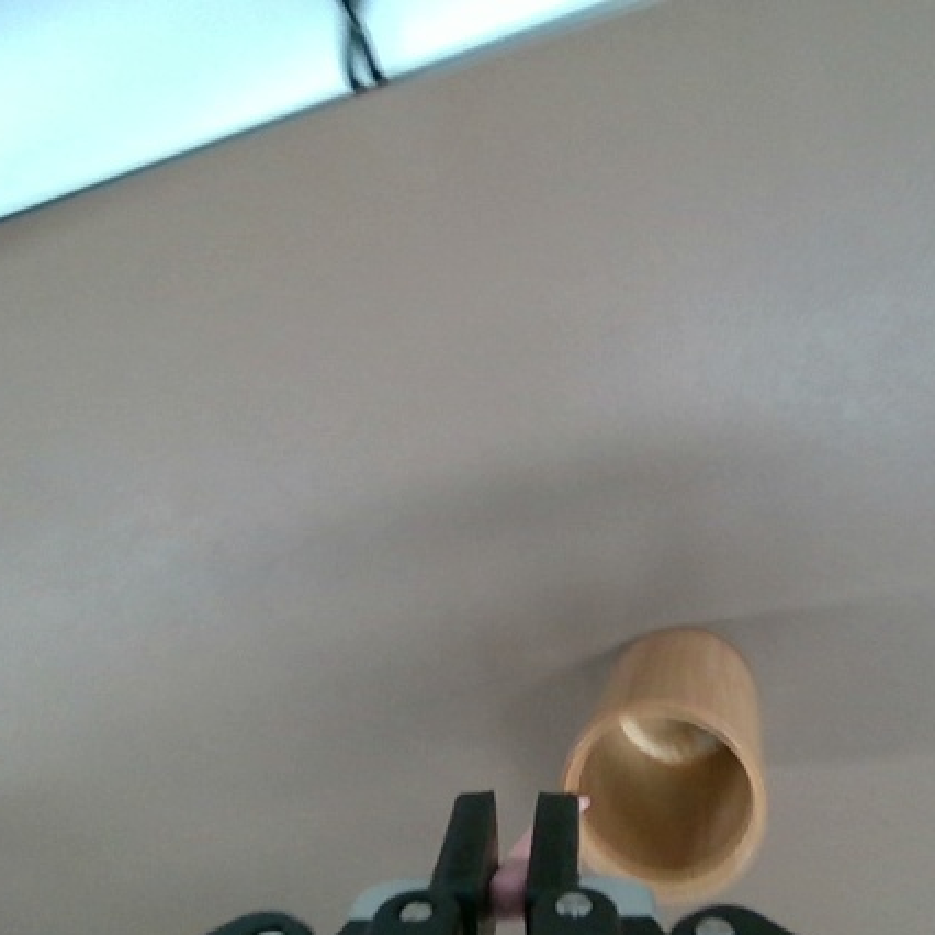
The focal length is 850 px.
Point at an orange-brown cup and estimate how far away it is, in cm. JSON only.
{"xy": [666, 758], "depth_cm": 45.0}
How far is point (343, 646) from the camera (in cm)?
49.2
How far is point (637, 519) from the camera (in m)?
0.455
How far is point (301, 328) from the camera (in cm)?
47.2
